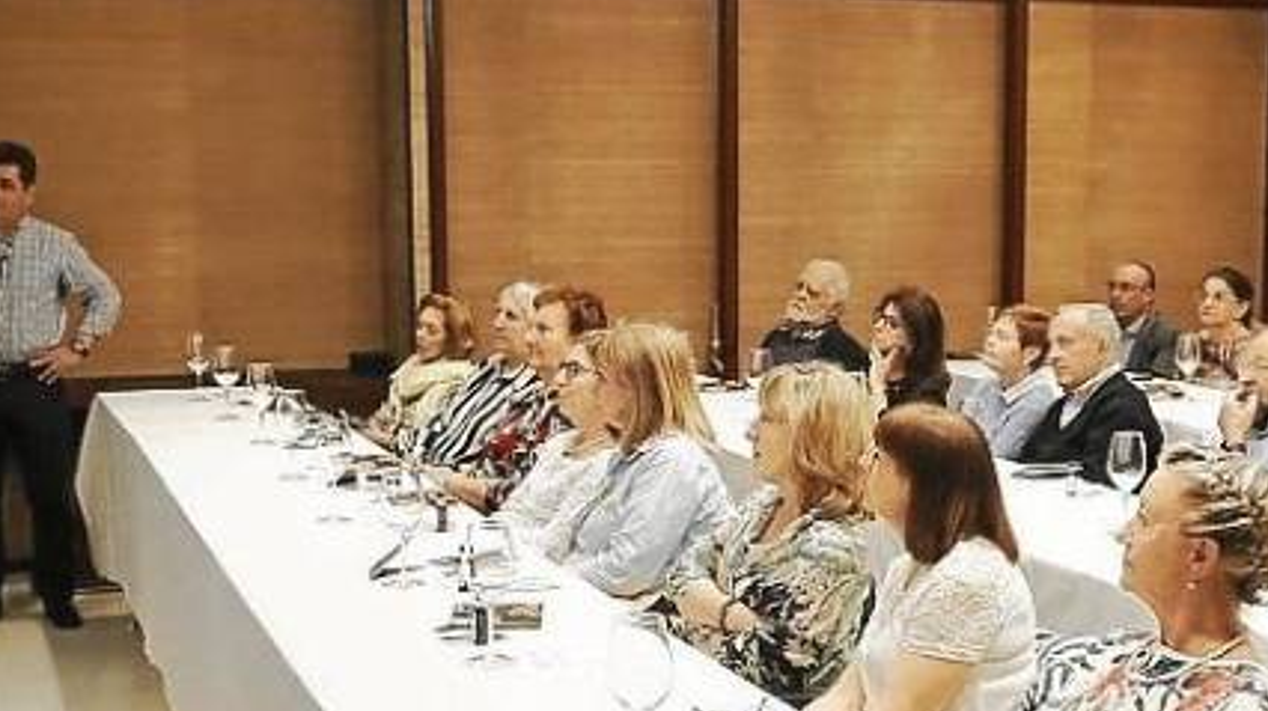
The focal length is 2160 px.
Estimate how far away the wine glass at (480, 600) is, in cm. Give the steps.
Endpoints: (486, 522), (486, 663)
Real size ≈ 27.7 cm
Size in pixels = 663 - 522 = 141 px
Depth = focal length × real size / size in pixels = 2160 × 27.7 / 141 = 424.3 cm
